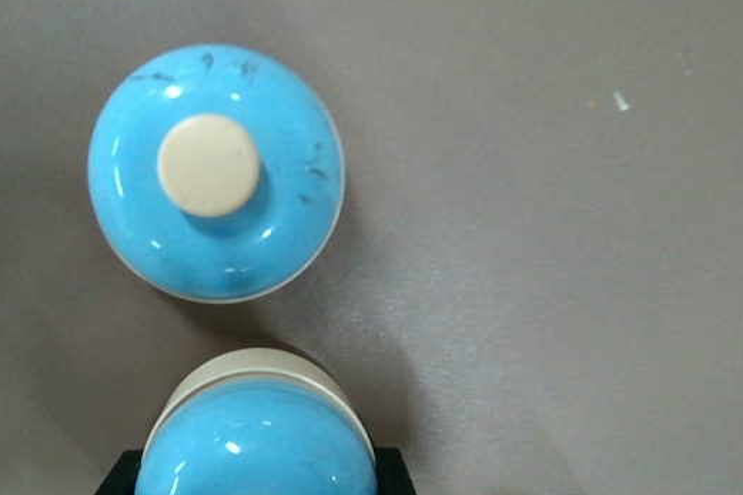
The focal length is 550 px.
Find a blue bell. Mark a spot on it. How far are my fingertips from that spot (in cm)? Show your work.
Where the fingertips would meet: pixel (260, 472), depth ~ 16.4 cm
Blue bell: pixel (254, 477), depth ~ 11.8 cm
Forward = object depth - fingertip depth = 11.8 - 16.4 = -4.6 cm
Right of the fingertips ~ 0.2 cm
Down from the fingertips ~ -1.6 cm
Total distance = sqrt(forward**2 + right**2 + down**2) = sqrt((-4.6)**2 + 0.2**2 + (-1.6)**2) = 4.9 cm
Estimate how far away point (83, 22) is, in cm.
14.3
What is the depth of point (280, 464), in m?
0.119
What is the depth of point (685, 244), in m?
0.157
